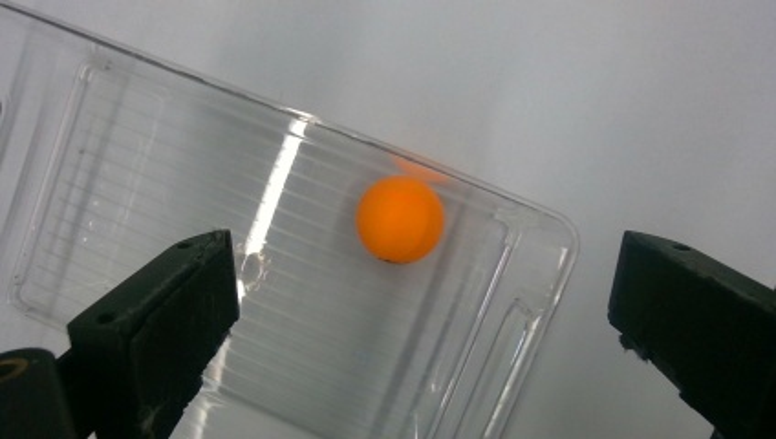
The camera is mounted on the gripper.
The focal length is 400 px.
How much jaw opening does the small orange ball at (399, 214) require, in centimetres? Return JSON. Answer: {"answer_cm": 3.8}
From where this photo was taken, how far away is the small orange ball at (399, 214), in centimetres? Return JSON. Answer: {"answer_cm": 17.0}
